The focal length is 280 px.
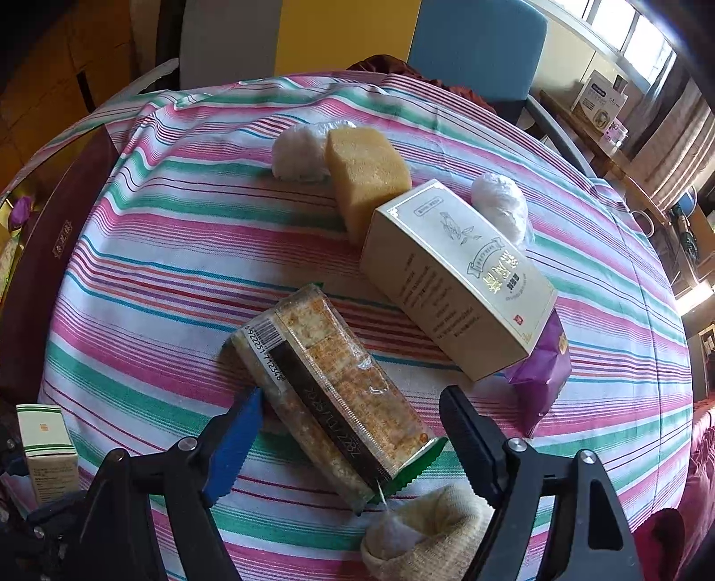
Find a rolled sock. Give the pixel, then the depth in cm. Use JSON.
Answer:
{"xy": [424, 531], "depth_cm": 7.6}

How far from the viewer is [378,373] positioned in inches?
4.62

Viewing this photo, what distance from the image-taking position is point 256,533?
0.306 feet

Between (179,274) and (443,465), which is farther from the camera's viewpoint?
(179,274)

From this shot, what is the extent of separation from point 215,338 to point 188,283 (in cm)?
4.1

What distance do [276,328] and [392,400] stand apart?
2.36 inches

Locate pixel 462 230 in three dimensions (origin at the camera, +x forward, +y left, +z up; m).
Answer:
(0.122, -0.054, 0.039)

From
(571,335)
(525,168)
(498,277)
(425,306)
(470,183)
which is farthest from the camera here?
(525,168)

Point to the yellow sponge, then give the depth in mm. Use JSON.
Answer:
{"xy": [366, 179], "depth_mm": 121}

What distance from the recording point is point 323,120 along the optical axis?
0.220m

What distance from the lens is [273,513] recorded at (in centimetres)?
10.0

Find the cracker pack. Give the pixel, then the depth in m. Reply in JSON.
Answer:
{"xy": [331, 392], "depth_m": 0.111}

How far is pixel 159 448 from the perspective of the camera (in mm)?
102

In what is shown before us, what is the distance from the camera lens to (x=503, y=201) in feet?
0.544

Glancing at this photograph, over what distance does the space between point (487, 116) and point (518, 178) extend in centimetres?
11.6

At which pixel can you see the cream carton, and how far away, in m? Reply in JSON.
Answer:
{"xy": [456, 286], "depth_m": 0.111}

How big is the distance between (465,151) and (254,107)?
0.237 metres

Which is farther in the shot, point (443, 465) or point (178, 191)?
point (178, 191)

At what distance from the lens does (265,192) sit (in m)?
0.177

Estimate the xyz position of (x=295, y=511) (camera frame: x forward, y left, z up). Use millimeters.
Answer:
(102, 26, -93)

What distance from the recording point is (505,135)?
26.8 centimetres
